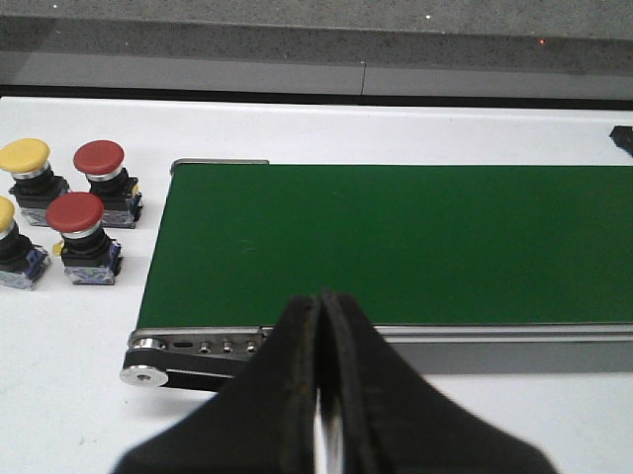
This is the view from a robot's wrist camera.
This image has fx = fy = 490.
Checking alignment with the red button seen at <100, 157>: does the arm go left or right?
That's left.

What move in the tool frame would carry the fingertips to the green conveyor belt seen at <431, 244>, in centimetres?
The fingertips will meet the green conveyor belt seen at <431, 244> after a gripper-frame move of 8.7 centimetres right, 7.1 centimetres down and 22.7 centimetres forward.

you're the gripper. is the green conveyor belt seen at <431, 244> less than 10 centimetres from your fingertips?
no

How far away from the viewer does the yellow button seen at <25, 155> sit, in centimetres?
The camera is 38.7 centimetres from the yellow button seen at <25, 155>.

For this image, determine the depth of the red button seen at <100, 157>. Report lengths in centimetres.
About 39.0 centimetres from the camera.

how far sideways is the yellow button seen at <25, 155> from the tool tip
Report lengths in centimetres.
Roughly 22.5 centimetres left.

